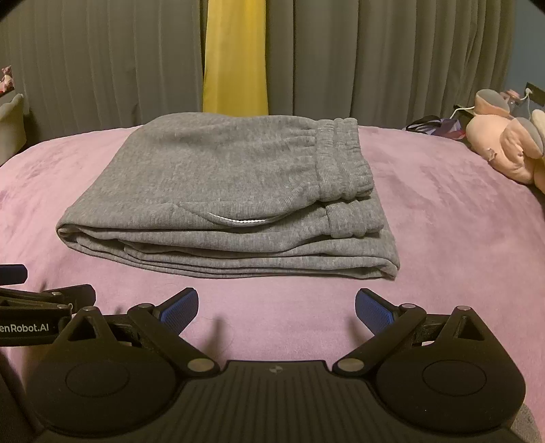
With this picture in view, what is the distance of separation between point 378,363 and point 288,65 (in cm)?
114.7

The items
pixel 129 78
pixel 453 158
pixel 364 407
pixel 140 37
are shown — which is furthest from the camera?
pixel 129 78

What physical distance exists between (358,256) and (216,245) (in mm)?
119

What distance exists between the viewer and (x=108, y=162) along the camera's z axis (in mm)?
349

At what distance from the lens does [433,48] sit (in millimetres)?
841

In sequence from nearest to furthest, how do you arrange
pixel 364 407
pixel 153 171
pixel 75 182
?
1. pixel 364 407
2. pixel 153 171
3. pixel 75 182

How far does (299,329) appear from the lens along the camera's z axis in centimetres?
18.7

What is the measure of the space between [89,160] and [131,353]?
460mm

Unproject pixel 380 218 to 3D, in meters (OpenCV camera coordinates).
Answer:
(0.089, -0.011, 0.207)

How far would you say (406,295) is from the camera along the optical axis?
0.683 ft

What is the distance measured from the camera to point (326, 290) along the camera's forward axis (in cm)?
21.3

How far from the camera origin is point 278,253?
21.1 centimetres

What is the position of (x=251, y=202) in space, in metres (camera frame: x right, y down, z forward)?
(-0.021, -0.023, 0.203)

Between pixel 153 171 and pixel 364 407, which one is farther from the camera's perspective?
pixel 153 171

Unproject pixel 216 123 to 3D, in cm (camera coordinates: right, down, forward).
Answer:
(-8.1, -14.1, 30.9)

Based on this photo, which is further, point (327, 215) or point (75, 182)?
point (75, 182)

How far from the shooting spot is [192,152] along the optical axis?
288mm

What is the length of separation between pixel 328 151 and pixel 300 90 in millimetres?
956

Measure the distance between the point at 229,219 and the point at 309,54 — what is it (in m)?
1.052

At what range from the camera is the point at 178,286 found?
20.9cm

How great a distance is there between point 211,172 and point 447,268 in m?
0.276

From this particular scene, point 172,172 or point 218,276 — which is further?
point 172,172

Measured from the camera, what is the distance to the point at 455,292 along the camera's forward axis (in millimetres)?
206
